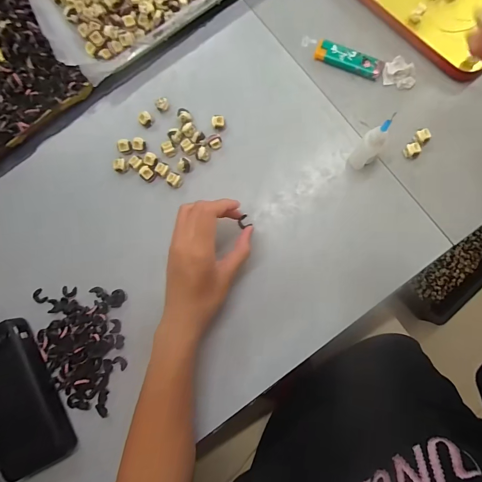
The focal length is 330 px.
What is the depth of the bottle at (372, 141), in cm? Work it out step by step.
Opposite edges: (394, 113), (353, 169)
Real size ≈ 7.1 cm
Size in the image = √((394 − 353)² + (169 − 113)²) = 69 px
Depth = focal length × real size / size in the image = 330 × 7.1 / 69 = 34.0 cm
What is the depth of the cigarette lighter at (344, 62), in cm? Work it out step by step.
Opposite edges: (316, 47), (381, 71)
Real size ≈ 8.3 cm
Size in the image = √((381 − 316)² + (71 − 47)²) = 69 px
Depth = focal length × real size / size in the image = 330 × 8.3 / 69 = 39.7 cm
